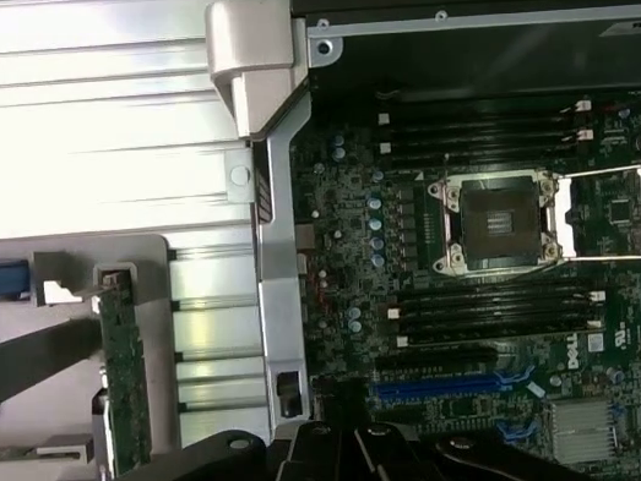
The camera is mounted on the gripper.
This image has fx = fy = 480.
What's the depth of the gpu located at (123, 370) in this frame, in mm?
About 303 millimeters.
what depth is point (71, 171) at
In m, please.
That's 0.366 meters.
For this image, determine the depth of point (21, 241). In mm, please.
361 millimeters, roughly.
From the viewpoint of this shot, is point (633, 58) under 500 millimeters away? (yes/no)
yes
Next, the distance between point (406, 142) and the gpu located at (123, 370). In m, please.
Approximately 0.247 meters.
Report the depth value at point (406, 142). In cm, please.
Estimated at 35.0 centimeters.
